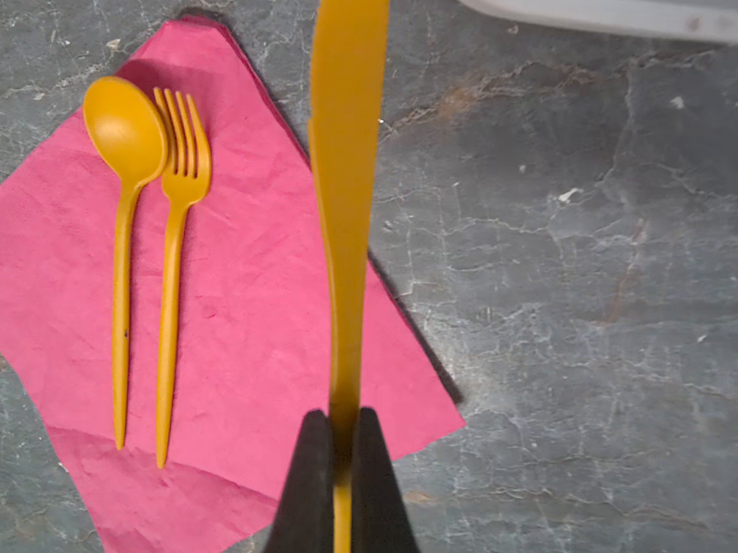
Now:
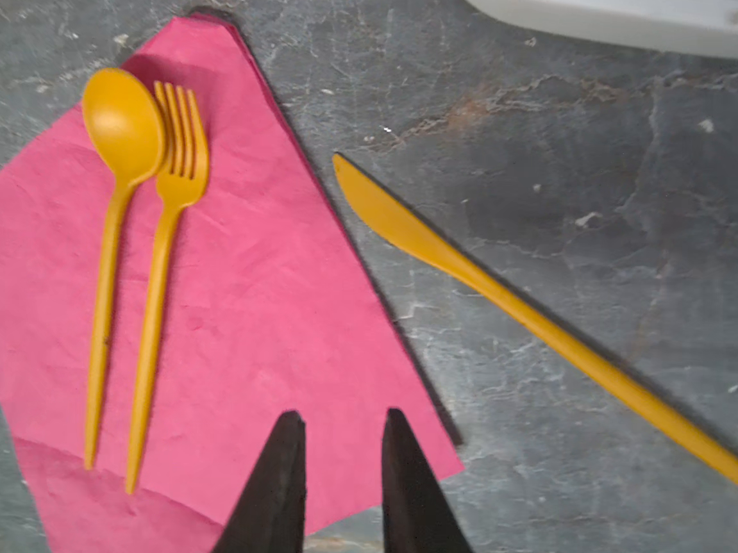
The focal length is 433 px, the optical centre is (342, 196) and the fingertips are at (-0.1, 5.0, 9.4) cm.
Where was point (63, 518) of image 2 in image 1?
[101, 494]
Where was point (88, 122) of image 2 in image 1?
[90, 130]
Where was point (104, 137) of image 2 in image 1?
[108, 143]
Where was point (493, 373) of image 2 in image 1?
[487, 339]
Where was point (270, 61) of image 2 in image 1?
[263, 60]
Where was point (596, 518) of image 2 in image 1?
[582, 458]
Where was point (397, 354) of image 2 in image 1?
[400, 327]
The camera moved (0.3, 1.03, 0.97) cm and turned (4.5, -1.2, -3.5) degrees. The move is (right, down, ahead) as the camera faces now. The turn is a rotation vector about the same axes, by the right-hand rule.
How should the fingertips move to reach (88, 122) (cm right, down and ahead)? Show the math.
Same point in image 1: (90, 130)
Lens distortion: small
Without the rotation = (90, 130) rotated by (-4.5, 1.2, 3.5) degrees = (108, 150)
Parallax in y = 150 − 122 = 28 px
Pixels from centre = 150 − 196 = -46 px
Depth = (focal length × move down − pixels from centre × move ahead) / parallax = (433 × 1.03 − (-46) × 0.97) / 28 = (445.99 − (-44.62)) / 28 = 490.61 / 28 = 17.5 cm
Right of the camera ≈ -10.3 cm
Down from the camera ≈ -2.8 cm
Offset = (right, down, depth) − fingertips = (-10.3, -2.8, 17.5) − (-0.1, 5.0, 9.4) = (-10.2, -7.8, 8.1) cm
Is that point where the fingertips would close? no
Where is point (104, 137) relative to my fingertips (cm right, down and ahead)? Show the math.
Same point in image 1: (108, 143)
Lens distortion: small
Without the rotation = (108, 143) rotated by (-4.5, 1.2, 3.5) degrees = (124, 164)
Parallax in y = 164 − 137 = 27 px
Pixels from centre = 164 − 196 = -32 px
Depth = (focal length × move down − pixels from centre × move ahead) / parallax = (433 × 1.03 − (-32) × 0.97) / 27 = (445.99 − (-31.04)) / 27 = 477.03 / 27 = 17.7 cm
Right of the camera = (x − centre x) × depth / focal length = (104 − 342) × 17.7 / 433 = -9.7 cm
Down from the camera = (y − centre y) × depth / focal length = (137 − 196) × 17.7 / 433 = -2.4 cm
Offset = (right, down, depth) − fingertips = (-9.7, -2.4, 17.7) − (-0.1, 5.0, 9.4) = (-9.6, -7.4, 8.3) cm
Is that point where the fingertips would close? no
